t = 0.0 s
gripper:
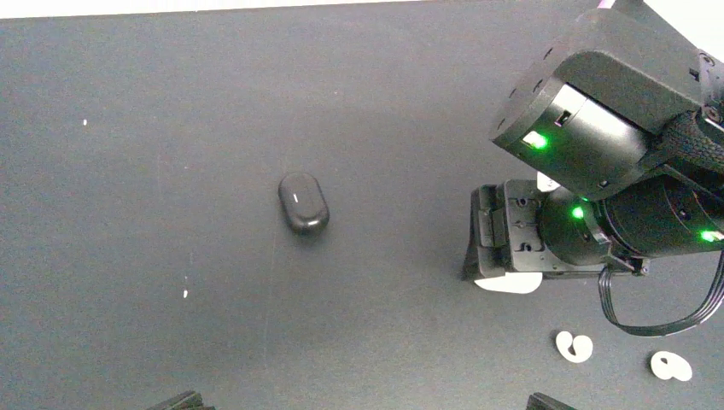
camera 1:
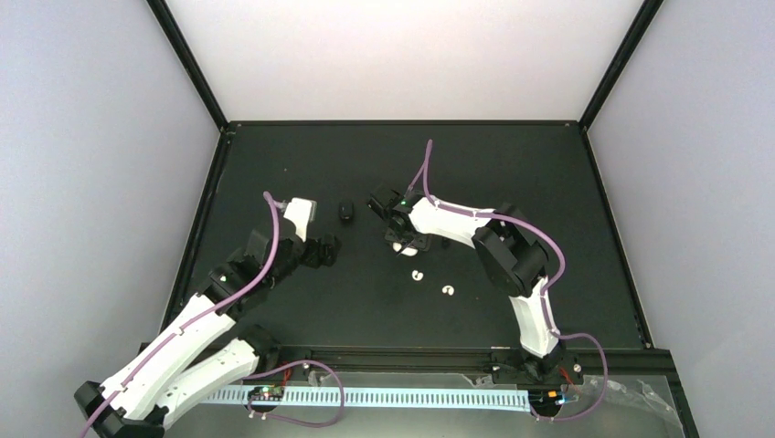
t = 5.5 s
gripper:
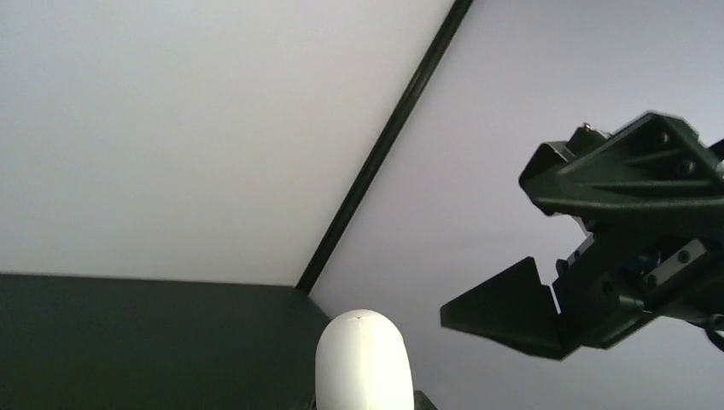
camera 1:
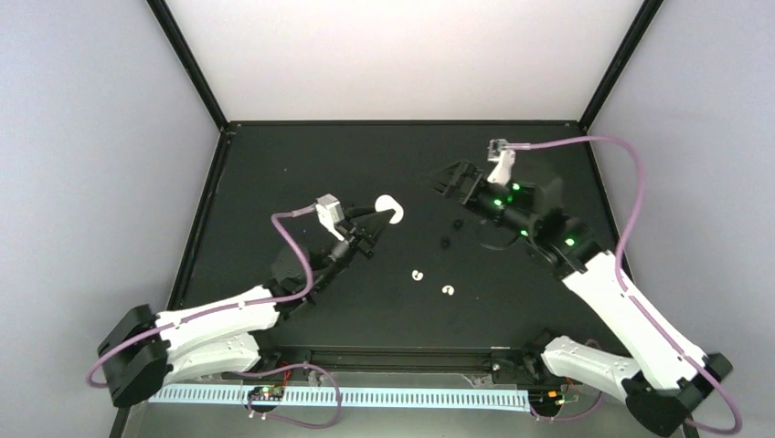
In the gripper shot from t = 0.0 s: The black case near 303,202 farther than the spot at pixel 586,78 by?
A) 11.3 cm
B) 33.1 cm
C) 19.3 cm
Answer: C
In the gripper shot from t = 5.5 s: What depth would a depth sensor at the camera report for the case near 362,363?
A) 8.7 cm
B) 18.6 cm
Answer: A
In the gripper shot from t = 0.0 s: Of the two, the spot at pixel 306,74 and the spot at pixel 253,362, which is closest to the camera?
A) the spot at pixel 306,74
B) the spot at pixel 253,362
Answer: B
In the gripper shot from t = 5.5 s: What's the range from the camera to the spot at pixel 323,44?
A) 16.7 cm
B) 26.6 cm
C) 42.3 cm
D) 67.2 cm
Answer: D
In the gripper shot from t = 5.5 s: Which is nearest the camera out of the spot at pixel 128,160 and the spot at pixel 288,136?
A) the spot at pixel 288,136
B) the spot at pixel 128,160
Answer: B
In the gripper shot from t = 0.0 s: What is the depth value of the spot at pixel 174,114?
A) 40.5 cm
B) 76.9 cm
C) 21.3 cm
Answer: A
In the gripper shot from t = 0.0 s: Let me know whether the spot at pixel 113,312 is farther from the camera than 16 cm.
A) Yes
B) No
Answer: A
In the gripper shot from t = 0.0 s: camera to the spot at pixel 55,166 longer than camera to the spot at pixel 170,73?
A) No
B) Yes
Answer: A
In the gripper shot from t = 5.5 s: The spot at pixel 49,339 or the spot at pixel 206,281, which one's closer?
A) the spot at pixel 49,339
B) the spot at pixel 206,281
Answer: A
